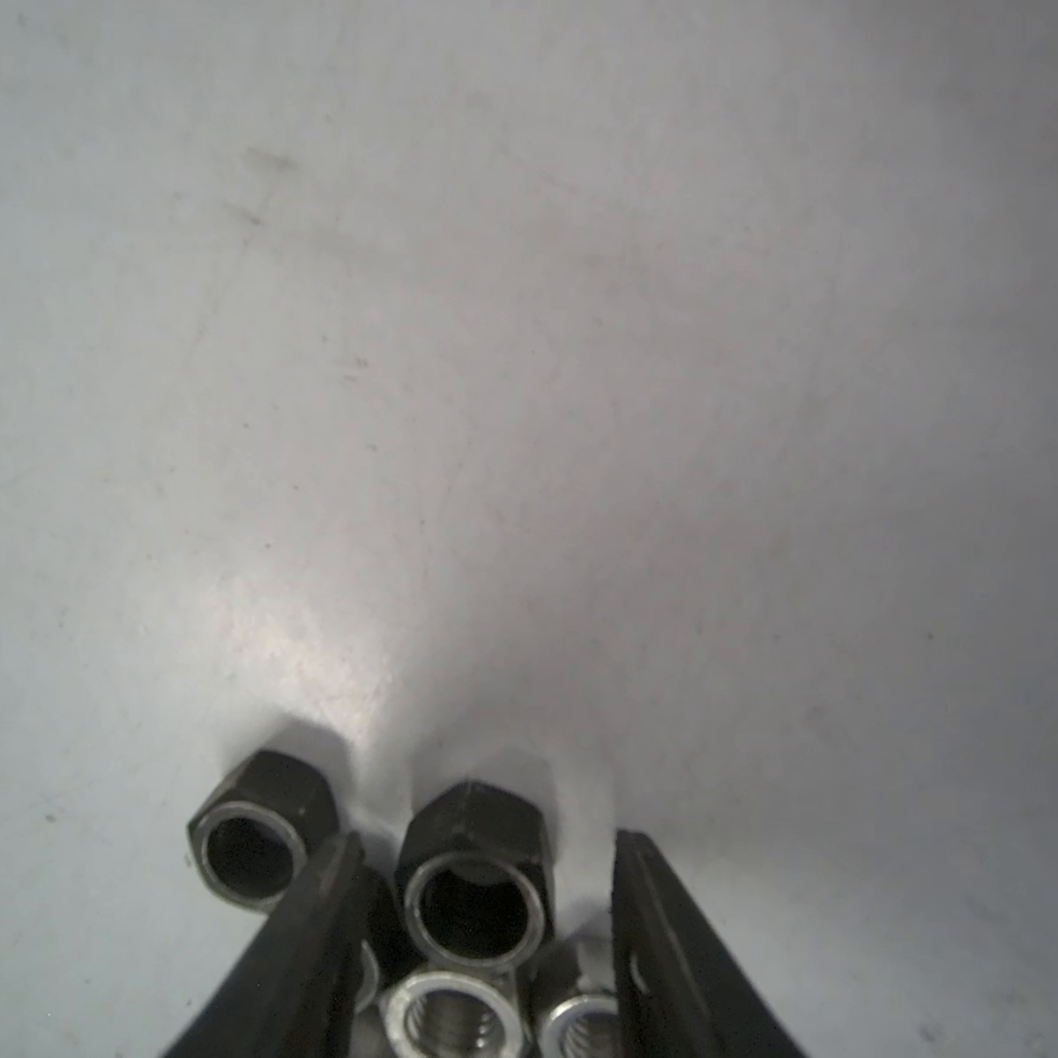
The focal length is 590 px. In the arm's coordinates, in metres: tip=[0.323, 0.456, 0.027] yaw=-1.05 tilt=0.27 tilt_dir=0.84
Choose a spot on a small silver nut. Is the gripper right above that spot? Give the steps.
Small silver nut: at (452, 1016)
Going straight down, the gripper lands at: (498, 867)
Error right in the image ≈ -0.009 m
Error up in the image ≈ -0.030 m
Image right, in the arm's axes = (cos(yaw), sin(yaw)) = (cos(-1.05), sin(-1.05)) = (0.498, -0.867)
Image up, in the arm's axes = (-sin(yaw), cos(yaw)) = (0.867, 0.498)
Move = error right × image right + error up × image up = -0.009 × (0.498, -0.867) + (-0.030) × (0.867, 0.498) = (-0.030, -0.007) m
Target = tip + move = (0.323, 0.456) + (-0.030, -0.007) = (0.293, 0.449) m
Distance to move = √((-0.030)² + (-0.007)²) = 0.031 m
Lined up (within 0.02 m)? 0.031 ≥ 0.02, so no
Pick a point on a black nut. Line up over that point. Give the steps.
Black nut: at (264, 817)
Going straight down, the gripper lands at: (498, 867)
Error right in the image ≈ -0.036 m
Error up in the image ≈ 0.009 m
Image right, in the arm's axes = (cos(yaw), sin(yaw)) = (cos(-1.05), sin(-1.05)) = (0.498, -0.867)
Image up, in the arm's axes = (-sin(yaw), cos(yaw)) = (0.867, 0.498)
Move = error right × image right + error up × image up = -0.036 × (0.498, -0.867) + 0.009 × (0.867, 0.498) = (-0.010, 0.036) m
Target = tip + move = (0.323, 0.456) + (-0.010, 0.036) = (0.313, 0.492) m
Distance to move = √((-0.010)² + 0.036²) = 0.037 m
Lined up before moving (within 0.02 m)? 0.037 ≥ 0.02, so no
